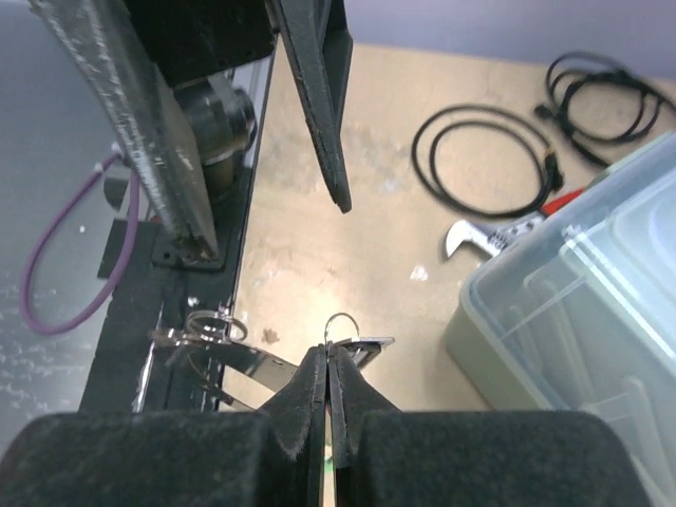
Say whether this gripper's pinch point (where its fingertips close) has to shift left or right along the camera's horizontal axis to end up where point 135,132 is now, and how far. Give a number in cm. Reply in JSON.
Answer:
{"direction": "left", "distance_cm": 4.4}

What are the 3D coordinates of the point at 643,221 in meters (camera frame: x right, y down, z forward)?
(0.172, -0.018, 0.257)

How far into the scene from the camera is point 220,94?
0.363 metres

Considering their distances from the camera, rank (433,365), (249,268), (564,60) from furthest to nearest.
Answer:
(564,60) > (249,268) > (433,365)

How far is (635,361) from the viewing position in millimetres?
247

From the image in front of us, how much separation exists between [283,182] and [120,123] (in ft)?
1.318

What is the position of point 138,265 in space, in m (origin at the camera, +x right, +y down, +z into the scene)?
(-0.191, 0.012, 0.437)

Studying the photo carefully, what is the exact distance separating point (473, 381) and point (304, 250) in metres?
0.204

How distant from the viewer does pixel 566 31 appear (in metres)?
0.612

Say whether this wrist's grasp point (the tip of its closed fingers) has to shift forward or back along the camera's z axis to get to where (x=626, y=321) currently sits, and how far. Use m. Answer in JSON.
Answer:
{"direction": "forward", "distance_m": 0.093}

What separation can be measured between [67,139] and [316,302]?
1.074ft

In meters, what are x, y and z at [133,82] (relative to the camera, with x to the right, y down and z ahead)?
(-0.048, -0.040, 0.107)

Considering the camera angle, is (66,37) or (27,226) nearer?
(66,37)

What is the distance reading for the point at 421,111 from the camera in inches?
22.68

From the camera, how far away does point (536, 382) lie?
0.316m

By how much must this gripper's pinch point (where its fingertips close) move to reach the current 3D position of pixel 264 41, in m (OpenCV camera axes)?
(-0.023, -0.103, 0.014)

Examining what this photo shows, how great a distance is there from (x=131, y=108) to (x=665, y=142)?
338 mm

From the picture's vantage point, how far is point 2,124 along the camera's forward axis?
0.497 metres

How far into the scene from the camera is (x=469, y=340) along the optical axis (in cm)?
36.9

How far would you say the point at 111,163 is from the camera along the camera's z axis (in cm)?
48.5

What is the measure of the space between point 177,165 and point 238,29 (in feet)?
0.214

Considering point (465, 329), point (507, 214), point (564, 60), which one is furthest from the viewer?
point (564, 60)

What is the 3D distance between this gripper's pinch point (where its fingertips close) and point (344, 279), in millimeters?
310

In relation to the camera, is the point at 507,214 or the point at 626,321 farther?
the point at 507,214

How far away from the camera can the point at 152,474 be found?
0.100 feet

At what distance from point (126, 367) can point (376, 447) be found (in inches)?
16.01

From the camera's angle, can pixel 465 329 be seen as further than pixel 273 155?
No
